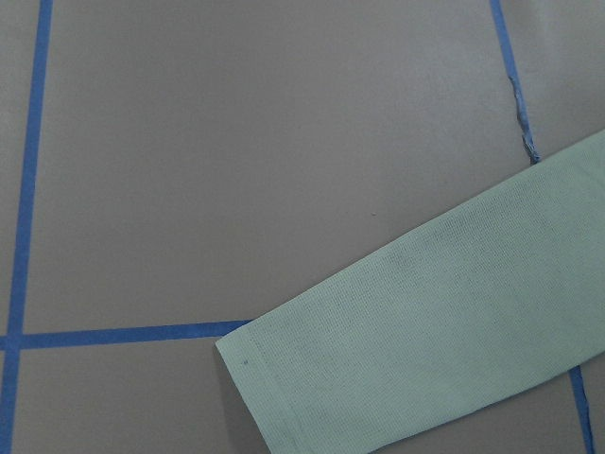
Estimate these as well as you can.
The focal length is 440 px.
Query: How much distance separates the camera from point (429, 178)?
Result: 35.6cm
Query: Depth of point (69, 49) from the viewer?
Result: 35.2cm
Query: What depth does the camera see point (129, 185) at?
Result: 33.0cm
